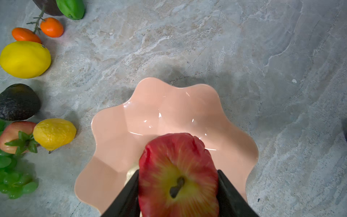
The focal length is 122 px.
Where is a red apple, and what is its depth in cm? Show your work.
Position in the image: (178, 174)
Endpoints: (139, 174), (217, 174)
Span in the image = 217 − 139 = 78 px
Actual span ≈ 5.1 cm
Depth = focal length × actual span ÷ span in the image = 122 × 5.1 ÷ 78 = 8.0 cm
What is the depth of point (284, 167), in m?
0.210
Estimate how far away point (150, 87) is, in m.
0.195
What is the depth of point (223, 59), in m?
0.253
